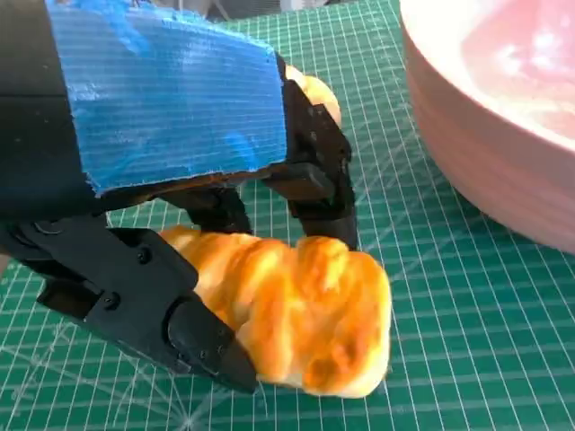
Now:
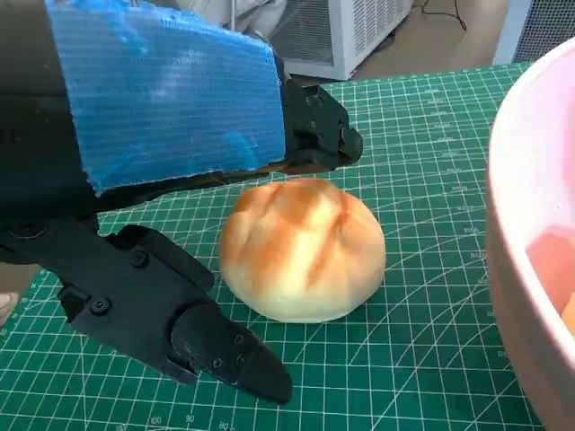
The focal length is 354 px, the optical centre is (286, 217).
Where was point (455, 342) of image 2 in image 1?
[394, 172]
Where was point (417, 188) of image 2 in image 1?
[362, 82]
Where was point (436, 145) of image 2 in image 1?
[375, 51]
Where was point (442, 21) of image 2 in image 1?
out of view
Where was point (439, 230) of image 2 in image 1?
[380, 107]
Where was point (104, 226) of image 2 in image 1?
hidden
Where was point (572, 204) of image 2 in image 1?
[465, 64]
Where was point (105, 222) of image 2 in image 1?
hidden
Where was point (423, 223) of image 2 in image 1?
[368, 104]
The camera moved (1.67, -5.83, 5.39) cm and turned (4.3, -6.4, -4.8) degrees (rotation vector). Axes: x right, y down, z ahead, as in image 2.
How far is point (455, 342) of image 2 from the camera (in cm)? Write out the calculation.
In image 1: (394, 172)
Lens distortion: small
Corrected for the turn = (394, 172) rotated by (-4.3, 6.4, 4.8) degrees = (441, 209)
Shift in y = 209 − 342 = -133 px
Pixels from centre = 209 − 217 = -8 px
Depth = (focal length × move down − pixels from centre × move ahead) / shift = (354 × (-5.83) − (-8) × 5.39) / (-133) = (-2063.82 − (-43.12)) / (-133) = -2020.7 / (-133) = 15.2 cm
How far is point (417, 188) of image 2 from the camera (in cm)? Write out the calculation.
In image 1: (362, 82)
Lens distortion: small
Corrected for the turn = (362, 82) rotated by (-4.3, 6.4, 4.8) degrees = (412, 116)
Shift in y = 116 − 188 = -72 px
Pixels from centre = 116 − 217 = -101 px
Depth = (focal length × move down − pixels from centre × move ahead) / shift = (354 × (-5.83) − (-101) × 5.39) / (-72) = (-2063.82 − (-544.39)) / (-72) = -1519.43 / (-72) = 21.1 cm
